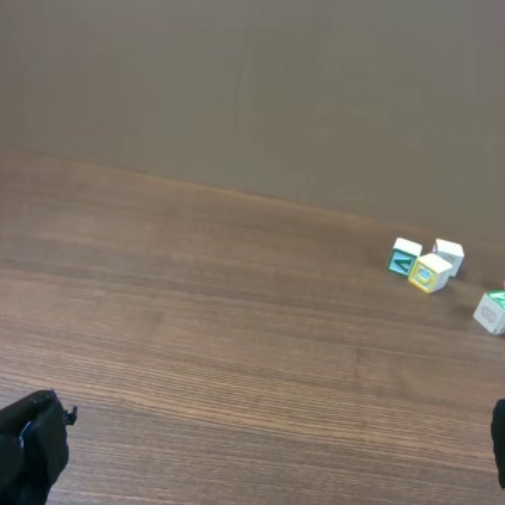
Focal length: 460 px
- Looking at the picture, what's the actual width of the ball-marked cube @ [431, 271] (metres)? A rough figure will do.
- 0.04 m.
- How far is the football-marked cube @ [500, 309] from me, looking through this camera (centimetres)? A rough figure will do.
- 44 cm.
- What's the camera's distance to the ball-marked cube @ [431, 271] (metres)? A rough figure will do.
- 0.48 m.
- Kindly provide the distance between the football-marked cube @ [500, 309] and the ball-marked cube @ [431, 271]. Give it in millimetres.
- 78 mm.
